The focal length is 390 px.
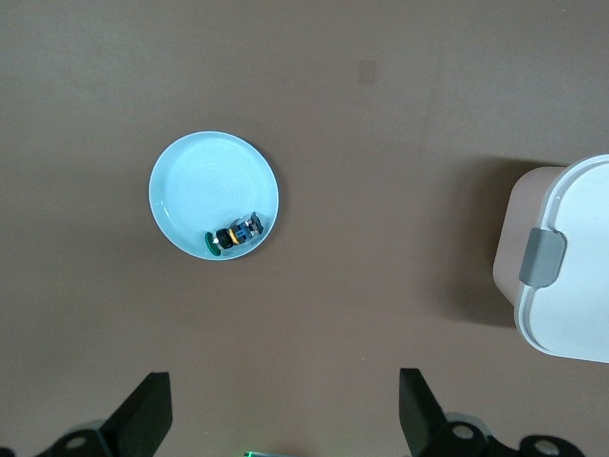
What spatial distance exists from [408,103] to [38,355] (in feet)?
2.333

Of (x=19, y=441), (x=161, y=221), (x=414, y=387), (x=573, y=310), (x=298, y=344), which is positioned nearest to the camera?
(x=414, y=387)

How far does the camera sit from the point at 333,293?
0.601 meters

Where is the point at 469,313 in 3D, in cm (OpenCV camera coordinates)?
(25.8, 13.3, 59.8)

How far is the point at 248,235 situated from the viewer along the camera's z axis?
56.0cm

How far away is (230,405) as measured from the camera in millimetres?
652

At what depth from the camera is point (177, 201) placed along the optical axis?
57.4 cm

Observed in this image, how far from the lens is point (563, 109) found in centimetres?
52.9

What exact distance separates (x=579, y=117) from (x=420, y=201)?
0.806 feet

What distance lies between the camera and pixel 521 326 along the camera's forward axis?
17.53 inches

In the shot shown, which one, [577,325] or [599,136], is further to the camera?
[599,136]

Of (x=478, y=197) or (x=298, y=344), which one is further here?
(x=298, y=344)

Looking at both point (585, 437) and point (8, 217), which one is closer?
point (8, 217)

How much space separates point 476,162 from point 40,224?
659 mm

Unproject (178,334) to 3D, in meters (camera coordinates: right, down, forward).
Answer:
(-0.204, 0.172, 0.628)

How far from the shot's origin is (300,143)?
0.554 metres

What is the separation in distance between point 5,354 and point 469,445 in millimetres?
788

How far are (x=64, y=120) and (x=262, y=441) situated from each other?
60.0 centimetres

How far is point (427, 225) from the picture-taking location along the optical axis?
0.571 metres

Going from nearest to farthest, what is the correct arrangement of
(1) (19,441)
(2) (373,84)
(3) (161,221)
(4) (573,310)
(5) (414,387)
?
(5) (414,387) < (4) (573,310) < (2) (373,84) < (3) (161,221) < (1) (19,441)

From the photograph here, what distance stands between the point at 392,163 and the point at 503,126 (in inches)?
6.39

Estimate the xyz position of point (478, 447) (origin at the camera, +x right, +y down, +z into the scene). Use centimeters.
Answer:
(4.4, 5.5, 9.6)

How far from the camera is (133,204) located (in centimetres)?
58.4
